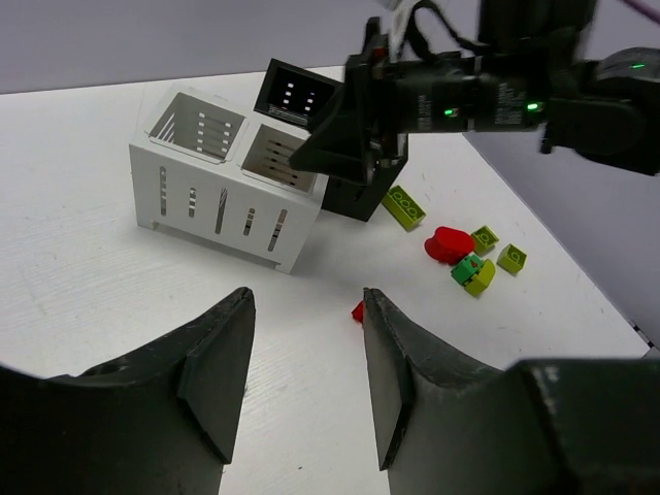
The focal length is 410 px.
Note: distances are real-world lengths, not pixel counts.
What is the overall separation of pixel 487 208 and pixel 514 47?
0.450 m

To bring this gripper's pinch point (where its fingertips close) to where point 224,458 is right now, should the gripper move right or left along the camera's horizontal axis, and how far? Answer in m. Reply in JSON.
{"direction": "left", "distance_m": 0.021}

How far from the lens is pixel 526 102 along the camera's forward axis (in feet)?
0.921

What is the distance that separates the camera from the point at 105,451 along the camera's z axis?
0.056 metres

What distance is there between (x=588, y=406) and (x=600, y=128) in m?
0.282

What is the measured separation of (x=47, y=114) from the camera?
0.517 meters

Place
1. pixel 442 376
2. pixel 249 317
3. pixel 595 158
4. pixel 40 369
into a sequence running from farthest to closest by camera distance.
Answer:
pixel 40 369 > pixel 595 158 > pixel 249 317 > pixel 442 376

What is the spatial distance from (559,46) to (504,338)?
1.297 feet

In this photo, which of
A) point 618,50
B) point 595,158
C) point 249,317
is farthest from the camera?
point 618,50

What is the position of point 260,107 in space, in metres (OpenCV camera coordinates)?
(-0.069, -0.160, 0.451)

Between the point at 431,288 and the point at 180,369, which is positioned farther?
the point at 431,288

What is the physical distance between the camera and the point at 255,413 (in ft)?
1.320

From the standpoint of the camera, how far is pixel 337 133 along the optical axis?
1.059 feet

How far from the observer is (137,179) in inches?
16.10

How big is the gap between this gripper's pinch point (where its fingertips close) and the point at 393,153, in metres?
0.213

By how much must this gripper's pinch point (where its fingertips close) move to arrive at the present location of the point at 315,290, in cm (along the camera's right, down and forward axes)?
(-0.4, 3.1, 34.9)

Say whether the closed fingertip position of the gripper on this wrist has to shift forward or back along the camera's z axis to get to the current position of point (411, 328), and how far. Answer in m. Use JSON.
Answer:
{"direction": "back", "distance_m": 0.048}

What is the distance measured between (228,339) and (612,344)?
68.1cm

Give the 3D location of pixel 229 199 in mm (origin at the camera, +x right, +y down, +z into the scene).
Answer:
(-94, -52, 408)

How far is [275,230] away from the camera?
1.428 ft

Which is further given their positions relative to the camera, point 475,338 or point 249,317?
point 475,338

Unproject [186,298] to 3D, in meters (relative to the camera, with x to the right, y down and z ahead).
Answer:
(-0.150, 0.052, 0.444)

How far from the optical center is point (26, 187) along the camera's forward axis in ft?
1.496

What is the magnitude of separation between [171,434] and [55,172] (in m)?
0.514

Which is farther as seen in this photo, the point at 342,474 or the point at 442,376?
the point at 342,474

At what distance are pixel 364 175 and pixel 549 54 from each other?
0.151 metres

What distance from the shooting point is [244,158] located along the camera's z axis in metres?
0.401
